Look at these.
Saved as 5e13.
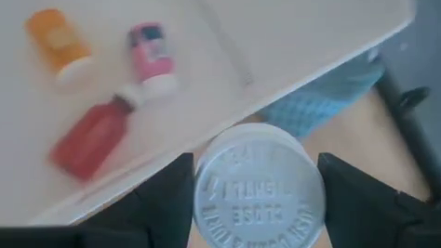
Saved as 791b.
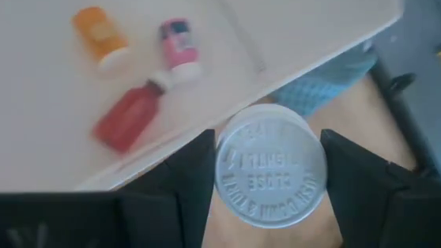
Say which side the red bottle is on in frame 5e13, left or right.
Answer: left
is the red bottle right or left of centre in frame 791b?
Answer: left
